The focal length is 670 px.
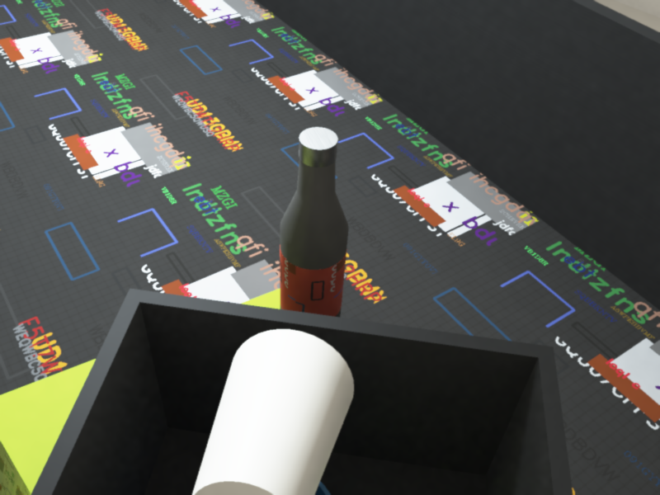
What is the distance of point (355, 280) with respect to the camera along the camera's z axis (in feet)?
2.38

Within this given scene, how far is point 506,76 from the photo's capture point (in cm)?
77.7

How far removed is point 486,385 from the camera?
0.48 m

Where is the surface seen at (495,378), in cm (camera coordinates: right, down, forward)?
(11.7, 9.3, 47.2)

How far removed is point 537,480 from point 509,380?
0.08 meters

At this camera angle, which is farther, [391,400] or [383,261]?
[383,261]

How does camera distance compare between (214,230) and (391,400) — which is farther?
(214,230)

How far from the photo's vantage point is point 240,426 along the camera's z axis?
0.36m

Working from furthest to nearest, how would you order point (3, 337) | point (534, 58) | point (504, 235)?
1. point (504, 235)
2. point (534, 58)
3. point (3, 337)

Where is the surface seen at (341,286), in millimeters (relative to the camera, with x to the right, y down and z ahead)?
(10, 36, 615)

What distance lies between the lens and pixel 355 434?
549 millimetres

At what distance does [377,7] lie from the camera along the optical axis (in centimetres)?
93.0

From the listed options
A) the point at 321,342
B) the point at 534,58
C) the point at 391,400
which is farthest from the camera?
the point at 534,58

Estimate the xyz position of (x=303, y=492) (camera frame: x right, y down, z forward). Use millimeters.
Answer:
(-14, 128, 348)

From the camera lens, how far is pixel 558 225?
2.613ft

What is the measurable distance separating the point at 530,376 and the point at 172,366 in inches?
10.56

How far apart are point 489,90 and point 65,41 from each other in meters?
0.69

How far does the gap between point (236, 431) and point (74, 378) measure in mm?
320

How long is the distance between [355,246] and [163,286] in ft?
0.72

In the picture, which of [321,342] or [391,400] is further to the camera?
[391,400]

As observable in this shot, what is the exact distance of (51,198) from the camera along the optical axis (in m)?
0.80

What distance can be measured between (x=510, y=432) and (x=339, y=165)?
0.46 metres

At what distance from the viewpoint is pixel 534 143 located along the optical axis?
2.560 feet
